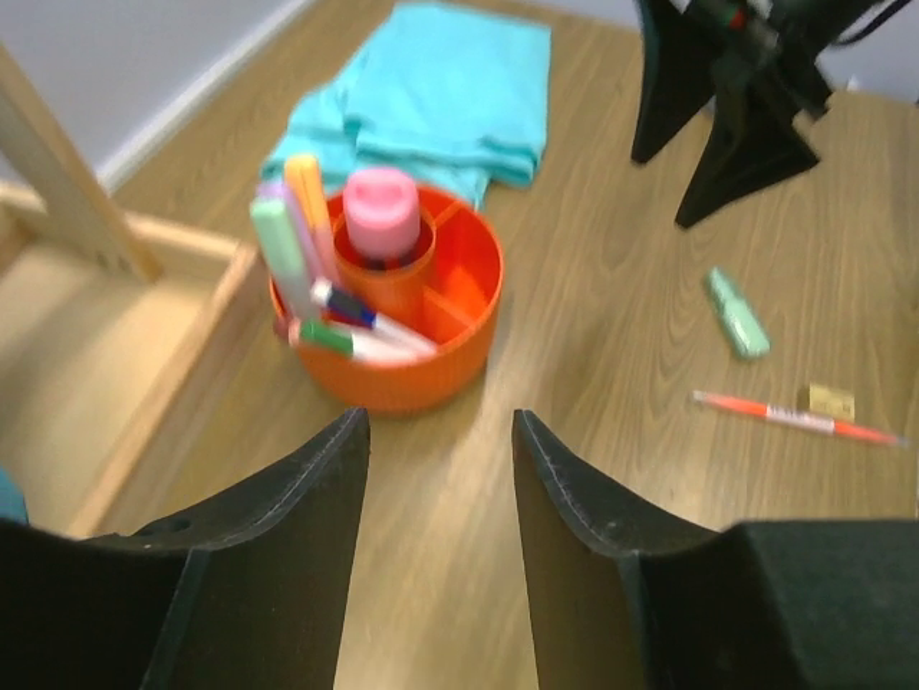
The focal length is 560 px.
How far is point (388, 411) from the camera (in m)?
0.383
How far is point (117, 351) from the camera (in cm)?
42.3
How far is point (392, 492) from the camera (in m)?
0.381
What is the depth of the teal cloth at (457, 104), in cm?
55.8
